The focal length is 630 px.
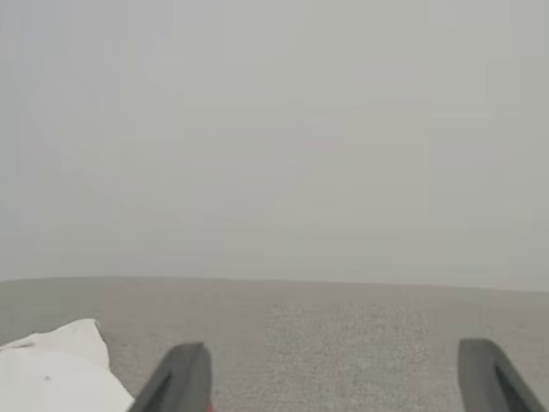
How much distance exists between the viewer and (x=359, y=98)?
1.633ft

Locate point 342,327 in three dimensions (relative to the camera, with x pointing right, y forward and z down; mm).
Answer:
(42, 388, 76)

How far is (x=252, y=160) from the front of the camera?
20.63 inches

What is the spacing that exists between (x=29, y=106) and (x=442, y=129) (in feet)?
1.083

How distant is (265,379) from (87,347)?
108 mm

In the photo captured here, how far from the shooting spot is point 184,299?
1.445 feet

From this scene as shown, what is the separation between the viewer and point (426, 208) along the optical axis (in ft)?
1.727

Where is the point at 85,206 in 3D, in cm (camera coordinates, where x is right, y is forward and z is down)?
(-15.9, 55.5, 0.1)

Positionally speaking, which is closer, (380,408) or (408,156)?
(380,408)

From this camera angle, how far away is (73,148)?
0.537 meters

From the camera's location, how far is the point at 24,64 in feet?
1.694

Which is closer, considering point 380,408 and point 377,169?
point 380,408

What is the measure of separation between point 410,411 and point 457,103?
273 mm

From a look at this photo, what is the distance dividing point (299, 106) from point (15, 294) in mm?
254

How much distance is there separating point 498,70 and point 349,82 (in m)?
0.116

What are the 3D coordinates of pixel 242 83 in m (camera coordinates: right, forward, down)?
(-0.024, 0.503, -0.094)

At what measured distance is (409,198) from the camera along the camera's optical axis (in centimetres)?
52.4

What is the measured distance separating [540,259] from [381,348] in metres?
0.246

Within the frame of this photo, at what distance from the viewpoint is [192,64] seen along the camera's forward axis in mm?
501

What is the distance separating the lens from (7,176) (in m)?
0.553
